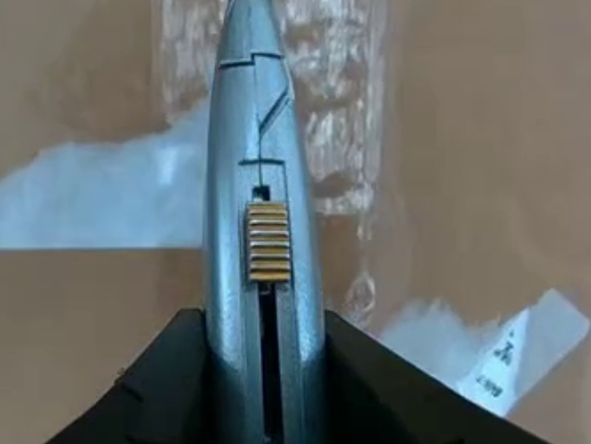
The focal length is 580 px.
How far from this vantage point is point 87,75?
129mm

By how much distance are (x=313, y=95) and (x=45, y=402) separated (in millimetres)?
101

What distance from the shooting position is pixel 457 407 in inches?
2.80

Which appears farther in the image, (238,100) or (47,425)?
(47,425)

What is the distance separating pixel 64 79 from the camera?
0.421 feet

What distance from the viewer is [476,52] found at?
0.138m

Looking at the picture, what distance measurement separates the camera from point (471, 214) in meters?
0.141

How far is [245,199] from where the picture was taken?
9.1 cm

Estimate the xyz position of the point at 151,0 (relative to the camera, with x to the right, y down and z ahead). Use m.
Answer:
(-0.033, -0.050, 0.129)

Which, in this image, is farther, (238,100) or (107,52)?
(107,52)

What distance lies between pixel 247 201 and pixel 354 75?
58mm

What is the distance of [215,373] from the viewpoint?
84mm

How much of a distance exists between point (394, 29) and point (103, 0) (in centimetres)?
6.6

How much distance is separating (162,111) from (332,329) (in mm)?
68

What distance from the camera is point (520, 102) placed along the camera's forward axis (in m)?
0.140

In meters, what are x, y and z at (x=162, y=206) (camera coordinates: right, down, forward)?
(-0.032, -0.004, 0.134)
